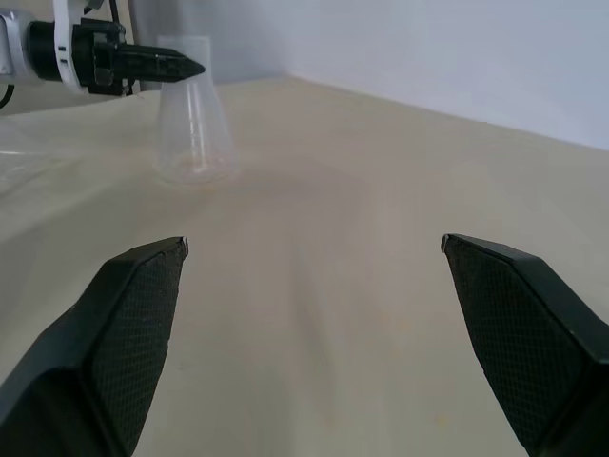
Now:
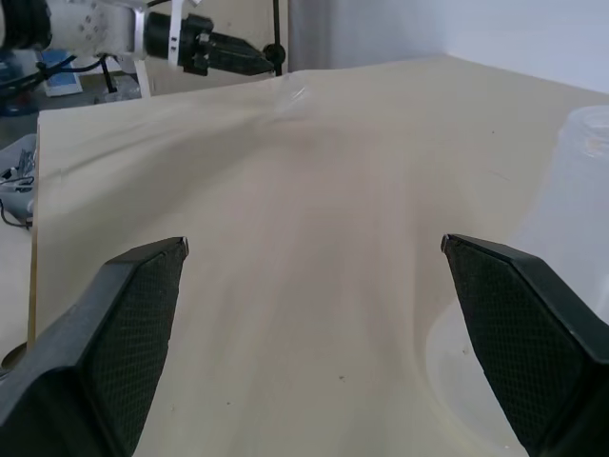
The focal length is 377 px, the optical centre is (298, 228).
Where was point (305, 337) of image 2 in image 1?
hidden
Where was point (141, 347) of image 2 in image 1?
on the gripper
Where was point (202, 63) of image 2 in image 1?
moved
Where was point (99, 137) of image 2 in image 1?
out of view
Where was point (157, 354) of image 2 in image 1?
on the gripper
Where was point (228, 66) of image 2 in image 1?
moved
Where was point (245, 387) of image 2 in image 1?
hidden
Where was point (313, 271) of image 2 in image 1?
hidden
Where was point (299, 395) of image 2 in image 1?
hidden
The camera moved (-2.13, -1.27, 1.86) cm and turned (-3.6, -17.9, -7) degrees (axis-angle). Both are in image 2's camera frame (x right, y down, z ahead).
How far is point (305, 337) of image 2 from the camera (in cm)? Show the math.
In image 1: hidden, so can't triangulate
Depth by eye ≈ 20.8 cm
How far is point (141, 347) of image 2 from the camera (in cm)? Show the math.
In image 1: it moves with the camera, so can't triangulate
Depth by eye ≈ 7.0 cm
